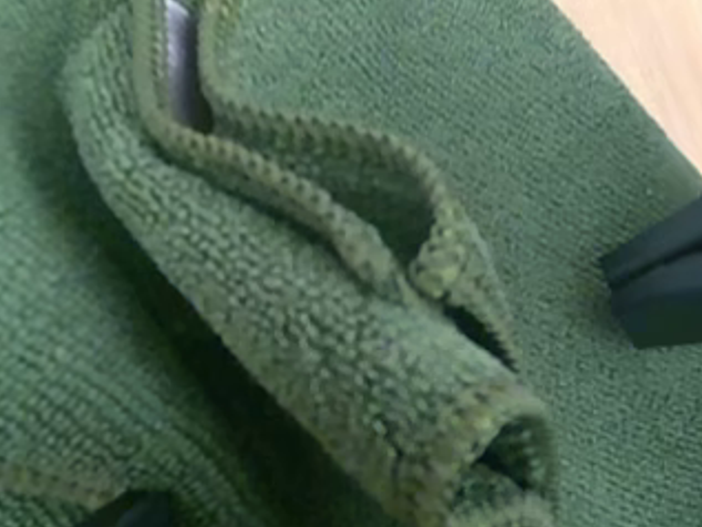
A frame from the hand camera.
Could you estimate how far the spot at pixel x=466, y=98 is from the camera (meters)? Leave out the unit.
0.168
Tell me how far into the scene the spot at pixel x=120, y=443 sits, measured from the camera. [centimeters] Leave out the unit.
11.8
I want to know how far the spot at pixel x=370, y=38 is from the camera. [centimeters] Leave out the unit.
15.7
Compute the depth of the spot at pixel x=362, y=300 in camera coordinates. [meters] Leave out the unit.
0.113
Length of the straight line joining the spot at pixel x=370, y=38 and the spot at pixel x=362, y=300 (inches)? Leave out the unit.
2.5
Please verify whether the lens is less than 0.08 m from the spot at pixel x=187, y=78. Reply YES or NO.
NO.
